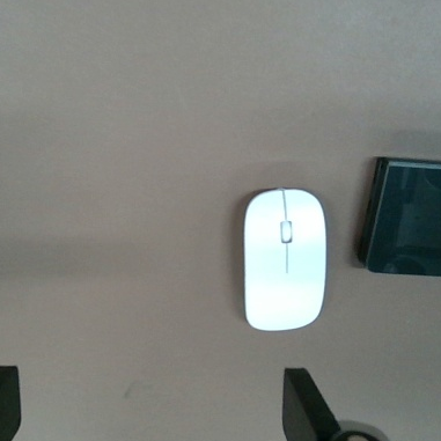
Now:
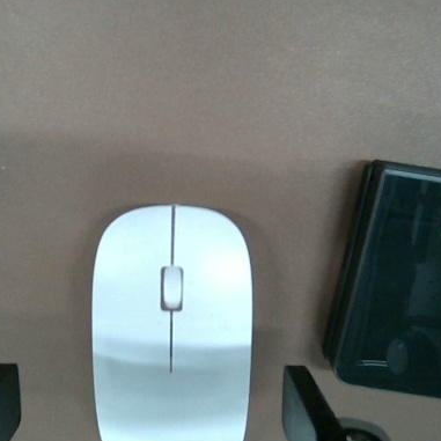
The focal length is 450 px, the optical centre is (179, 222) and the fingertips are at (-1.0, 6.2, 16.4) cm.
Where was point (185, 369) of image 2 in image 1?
[294, 271]
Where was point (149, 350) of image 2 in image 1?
[276, 263]
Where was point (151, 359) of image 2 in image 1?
[276, 267]
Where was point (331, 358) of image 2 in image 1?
[363, 261]
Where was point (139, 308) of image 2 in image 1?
[270, 243]
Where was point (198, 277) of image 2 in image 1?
[299, 226]
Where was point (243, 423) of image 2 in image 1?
[323, 296]
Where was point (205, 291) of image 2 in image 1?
[303, 232]
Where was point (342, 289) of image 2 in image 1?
[367, 225]
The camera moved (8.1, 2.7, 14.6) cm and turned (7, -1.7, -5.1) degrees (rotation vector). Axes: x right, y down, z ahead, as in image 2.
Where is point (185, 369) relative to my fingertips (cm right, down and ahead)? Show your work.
In image 1: (294, 271)
Lens distortion: small
Corrected for the turn = (294, 271) rotated by (-7, 1.7, 5.1) degrees = (304, 339)
Parallax in x = 304 − 185 = 119 px
Pixels from centre = 304 − 179 = 125 px
Depth = (focal length × move right − pixels from centre × move ahead) / parallax = (450 × 8.1 − 125 × 14.6) / 119 = (3645 − 1825) / 119 = 1820 / 119 = 15.3 cm
Right of the camera = (x − centre x) × depth / focal length = (185 − 179) × 15.3 / 450 = 0.2 cm
Down from the camera = (y − centre y) × depth / focal length = (369 − 222) × 15.3 / 450 = 5.0 cm
From the fingertips = (right, down, depth) − fingertips = (0.2, 5.0, 15.3) − (-1.0, 6.2, 16.4) = (1.2, -1.2, -1.1) cm
Between the fingers? maybe
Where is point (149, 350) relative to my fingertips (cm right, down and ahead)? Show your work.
In image 1: (276, 263)
Lens distortion: small
Corrected for the turn = (276, 263) rotated by (-7, 1.7, 5.1) degrees = (286, 329)
Parallax in x = 286 − 149 = 137 px
Pixels from centre = 286 − 179 = 107 px
Depth = (focal length × move right − pixels from centre × move ahead) / parallax = (450 × 8.1 − 107 × 14.6) / 137 = (3645 − 1562.2) / 137 = 2082.8 / 137 = 15.2 cm
Right of the camera = (x − centre x) × depth / focal length = (149 − 179) × 15.2 / 450 = -1.0 cm
Down from the camera = (y − centre y) × depth / focal length = (350 − 222) × 15.2 / 450 = 4.3 cm
From the fingertips = (right, down, depth) − fingertips = (-1.0, 4.3, 15.2) − (-1.0, 6.2, 16.4) = (0.0, -1.9, -1.2) cm
Between the fingers? no
